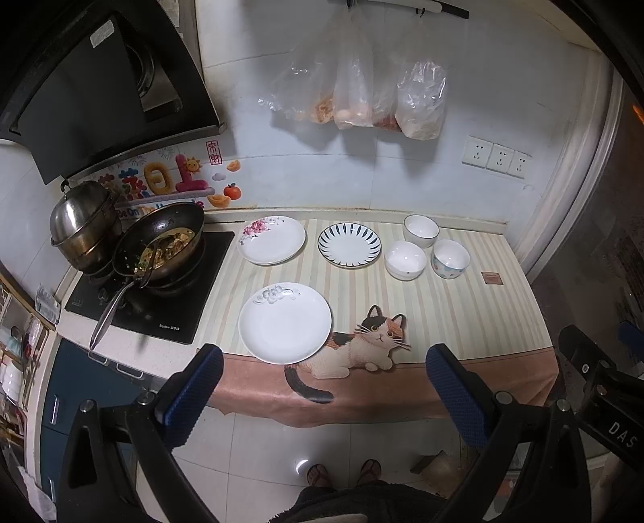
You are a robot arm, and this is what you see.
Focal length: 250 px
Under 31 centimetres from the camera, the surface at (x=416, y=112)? nope
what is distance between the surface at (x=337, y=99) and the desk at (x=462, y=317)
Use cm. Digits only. 61.8
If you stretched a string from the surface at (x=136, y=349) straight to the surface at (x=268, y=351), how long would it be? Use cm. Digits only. 39.2
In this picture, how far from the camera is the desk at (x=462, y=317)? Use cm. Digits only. 56.8
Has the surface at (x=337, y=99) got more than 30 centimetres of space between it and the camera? yep
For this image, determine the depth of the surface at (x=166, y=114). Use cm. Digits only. 44.5
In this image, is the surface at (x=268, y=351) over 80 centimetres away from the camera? nope
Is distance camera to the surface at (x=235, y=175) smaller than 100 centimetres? yep
